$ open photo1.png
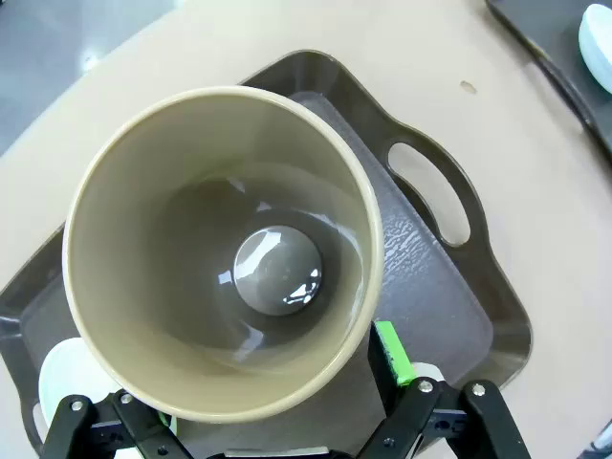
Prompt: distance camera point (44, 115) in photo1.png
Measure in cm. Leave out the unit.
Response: 28.0

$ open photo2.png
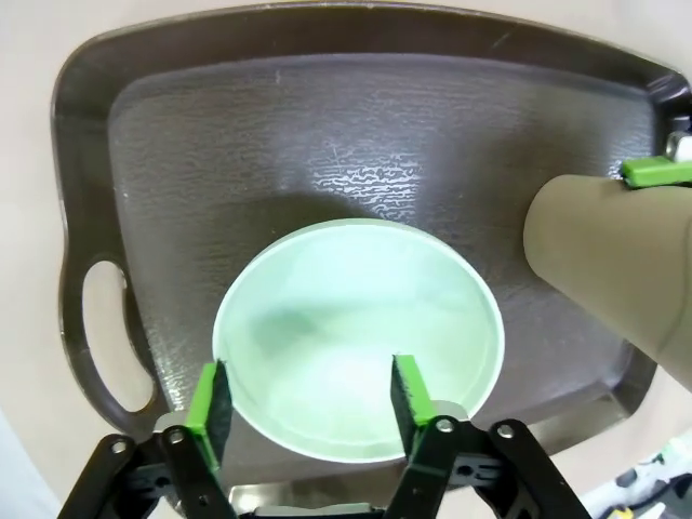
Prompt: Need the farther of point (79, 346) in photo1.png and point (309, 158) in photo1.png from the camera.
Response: point (79, 346) in photo1.png

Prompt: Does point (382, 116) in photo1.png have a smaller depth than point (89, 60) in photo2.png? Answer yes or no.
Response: No

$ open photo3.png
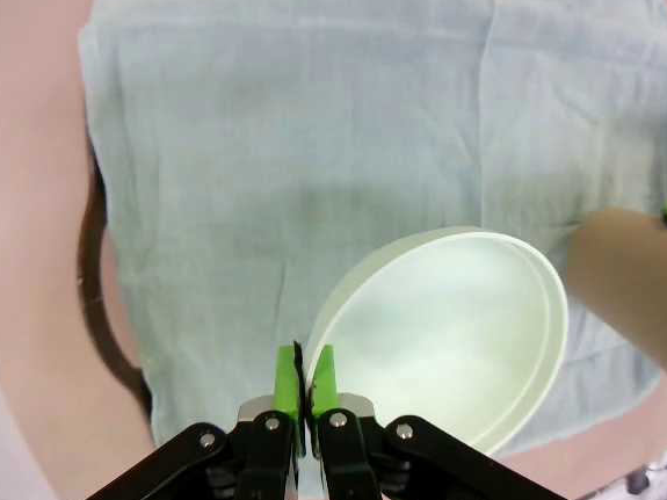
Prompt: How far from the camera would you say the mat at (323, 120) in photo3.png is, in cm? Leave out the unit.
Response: 19.7

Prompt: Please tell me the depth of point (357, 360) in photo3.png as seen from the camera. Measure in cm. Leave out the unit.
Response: 17.4

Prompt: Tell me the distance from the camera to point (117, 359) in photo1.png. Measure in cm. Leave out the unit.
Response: 8.3

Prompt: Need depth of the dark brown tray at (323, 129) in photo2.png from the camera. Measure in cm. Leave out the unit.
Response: 17.5

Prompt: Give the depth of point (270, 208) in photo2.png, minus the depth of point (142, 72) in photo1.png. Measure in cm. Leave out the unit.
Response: -9.4

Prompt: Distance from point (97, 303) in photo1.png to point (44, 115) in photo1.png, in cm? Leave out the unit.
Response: 31.9

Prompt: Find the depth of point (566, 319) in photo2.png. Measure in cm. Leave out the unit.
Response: 23.8

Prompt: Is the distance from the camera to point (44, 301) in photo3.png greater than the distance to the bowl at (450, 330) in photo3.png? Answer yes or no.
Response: Yes

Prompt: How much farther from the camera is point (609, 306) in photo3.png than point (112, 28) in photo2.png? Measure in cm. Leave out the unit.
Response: 5.0

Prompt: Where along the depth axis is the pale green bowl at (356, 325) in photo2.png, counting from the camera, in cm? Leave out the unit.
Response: 17.8

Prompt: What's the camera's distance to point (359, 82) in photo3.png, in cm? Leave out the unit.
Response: 19.2

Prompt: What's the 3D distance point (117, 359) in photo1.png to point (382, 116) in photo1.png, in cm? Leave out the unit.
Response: 21.9

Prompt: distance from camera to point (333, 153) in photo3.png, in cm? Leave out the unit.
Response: 20.5

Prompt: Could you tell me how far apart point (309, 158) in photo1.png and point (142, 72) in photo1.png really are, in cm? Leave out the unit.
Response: 26.2

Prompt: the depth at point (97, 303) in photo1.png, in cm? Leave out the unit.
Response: 9.1

